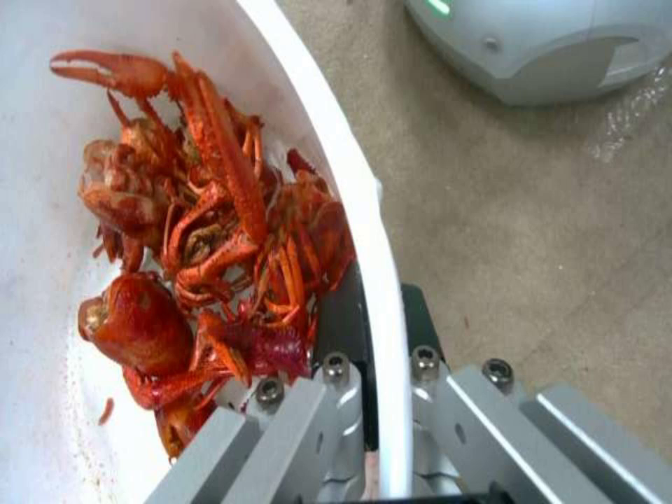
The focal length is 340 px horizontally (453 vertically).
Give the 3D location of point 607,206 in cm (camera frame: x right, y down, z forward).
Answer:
(45.4, -5.6, 56.8)

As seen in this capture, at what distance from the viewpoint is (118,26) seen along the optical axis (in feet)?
0.57

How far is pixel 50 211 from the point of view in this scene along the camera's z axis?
0.20 metres

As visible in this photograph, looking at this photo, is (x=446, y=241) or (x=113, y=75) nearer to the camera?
(x=113, y=75)

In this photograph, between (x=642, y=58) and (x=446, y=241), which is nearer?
(x=642, y=58)

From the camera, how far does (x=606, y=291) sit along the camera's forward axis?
56.3 cm

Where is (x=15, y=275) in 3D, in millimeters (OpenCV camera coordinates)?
(-191, 11, 200)

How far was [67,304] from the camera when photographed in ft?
0.71

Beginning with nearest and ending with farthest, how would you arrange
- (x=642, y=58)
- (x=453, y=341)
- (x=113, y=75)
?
(x=113, y=75)
(x=642, y=58)
(x=453, y=341)

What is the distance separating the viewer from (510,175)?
0.63 meters

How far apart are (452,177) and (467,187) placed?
0.109ft

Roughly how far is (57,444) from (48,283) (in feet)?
0.24

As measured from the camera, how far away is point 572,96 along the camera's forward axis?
551 millimetres

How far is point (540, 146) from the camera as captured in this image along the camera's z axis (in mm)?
610

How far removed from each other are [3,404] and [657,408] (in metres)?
0.79

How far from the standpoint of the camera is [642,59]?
18.61 inches

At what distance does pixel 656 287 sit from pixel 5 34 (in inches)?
30.64

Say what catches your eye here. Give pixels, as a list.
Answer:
- glossy red-orange shrimp [203, 237]
